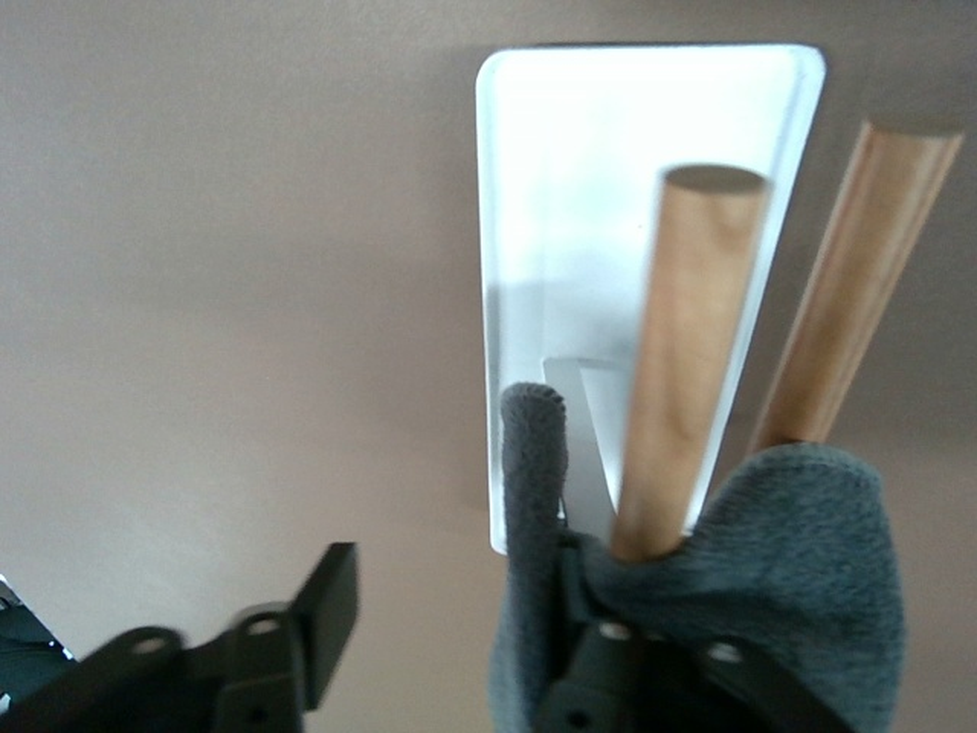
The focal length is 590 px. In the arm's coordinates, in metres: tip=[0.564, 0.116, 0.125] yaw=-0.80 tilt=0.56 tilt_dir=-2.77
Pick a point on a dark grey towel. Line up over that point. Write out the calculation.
Dark grey towel: at (785, 568)
Going straight down, the gripper lands at: (535, 354)
Gap right in the image ≈ 0.074 m
Gap up in the image ≈ 0.041 m (measured in the arm's xy plane; from this camera angle, the point appears below the landing spot)
Image right, in the arm's axes = (cos(yaw), sin(yaw)) = (cos(-0.80), sin(-0.80)) = (0.697, -0.717)
Image up, in the arm's axes = (-sin(yaw), cos(yaw)) = (0.717, 0.697)
Move = gap right × image right + gap up × image up = 0.074 × (0.697, -0.717) + 0.041 × (0.717, 0.697) = (0.081, -0.024) m
Target = tip + move = (0.564, 0.116) + (0.081, -0.024) = (0.645, 0.092) m
Length of the move = √(0.081² + (-0.024)²) = 0.084 m
Already lined up (within 0.02 m)? 0.084 ≥ 0.02, so no
